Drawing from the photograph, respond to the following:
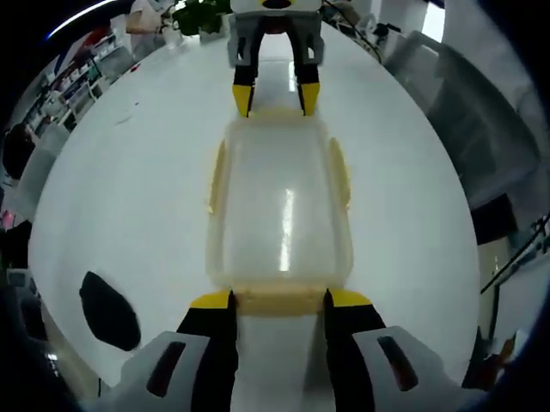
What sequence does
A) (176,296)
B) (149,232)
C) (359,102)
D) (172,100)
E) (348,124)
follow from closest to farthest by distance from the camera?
(176,296)
(149,232)
(348,124)
(359,102)
(172,100)

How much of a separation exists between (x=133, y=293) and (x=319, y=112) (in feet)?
0.96

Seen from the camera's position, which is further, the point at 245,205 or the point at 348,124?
the point at 348,124

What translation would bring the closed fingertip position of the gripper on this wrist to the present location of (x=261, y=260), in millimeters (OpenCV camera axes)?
(-11, -10, 8)

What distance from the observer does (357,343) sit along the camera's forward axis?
1.97 inches

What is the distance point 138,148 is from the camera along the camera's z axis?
193mm

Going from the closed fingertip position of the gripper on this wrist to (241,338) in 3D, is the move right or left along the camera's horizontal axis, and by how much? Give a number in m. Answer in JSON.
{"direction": "left", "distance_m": 0.026}

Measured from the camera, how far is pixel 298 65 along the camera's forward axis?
0.485ft

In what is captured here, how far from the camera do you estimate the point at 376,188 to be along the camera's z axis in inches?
6.23

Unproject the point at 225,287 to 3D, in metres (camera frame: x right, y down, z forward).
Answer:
(-0.040, 0.061, 0.124)

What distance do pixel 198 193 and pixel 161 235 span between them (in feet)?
0.17

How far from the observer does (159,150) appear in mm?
187

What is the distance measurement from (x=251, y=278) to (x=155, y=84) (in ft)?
1.64

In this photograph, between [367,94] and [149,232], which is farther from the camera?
[367,94]

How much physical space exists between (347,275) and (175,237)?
14.6cm

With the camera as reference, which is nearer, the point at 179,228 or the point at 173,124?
the point at 179,228

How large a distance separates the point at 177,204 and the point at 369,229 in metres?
0.18

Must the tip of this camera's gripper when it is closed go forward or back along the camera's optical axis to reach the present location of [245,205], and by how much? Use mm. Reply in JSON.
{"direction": "forward", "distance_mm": 28}

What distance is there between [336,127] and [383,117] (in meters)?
0.09

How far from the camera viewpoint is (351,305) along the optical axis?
0.266ft

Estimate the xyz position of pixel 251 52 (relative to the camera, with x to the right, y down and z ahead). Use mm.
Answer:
(-29, -160, 138)

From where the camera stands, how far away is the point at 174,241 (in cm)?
13.9

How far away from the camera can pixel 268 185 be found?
0.16 m

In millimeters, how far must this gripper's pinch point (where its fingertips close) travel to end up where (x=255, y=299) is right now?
24

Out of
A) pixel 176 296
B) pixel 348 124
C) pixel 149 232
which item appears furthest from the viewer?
pixel 348 124

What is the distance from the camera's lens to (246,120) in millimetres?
199

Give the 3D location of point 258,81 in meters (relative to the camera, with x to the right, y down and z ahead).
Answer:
(-0.035, -0.207, 0.248)
